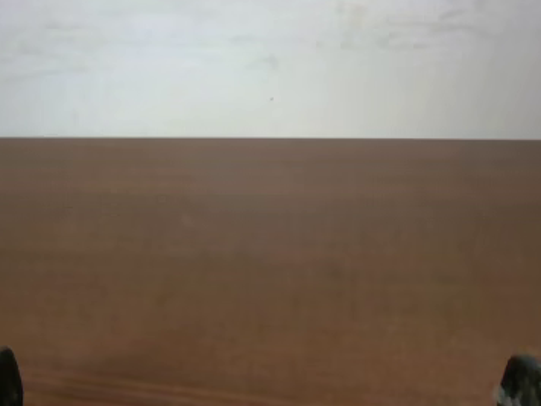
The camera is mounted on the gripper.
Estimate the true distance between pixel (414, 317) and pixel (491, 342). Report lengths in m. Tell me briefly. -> Just about 0.051 m.
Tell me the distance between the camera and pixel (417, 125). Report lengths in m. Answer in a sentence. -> It's roughly 0.602 m from the lens.
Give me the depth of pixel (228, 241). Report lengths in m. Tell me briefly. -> Somewhere near 0.439 m.
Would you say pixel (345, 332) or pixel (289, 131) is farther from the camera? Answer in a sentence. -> Pixel (289, 131) lies farther out.
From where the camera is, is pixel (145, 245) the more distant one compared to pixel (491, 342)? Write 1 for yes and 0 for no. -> 1
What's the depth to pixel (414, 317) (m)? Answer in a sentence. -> That's 0.348 m.
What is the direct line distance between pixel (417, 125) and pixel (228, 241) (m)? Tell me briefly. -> Around 0.299 m.
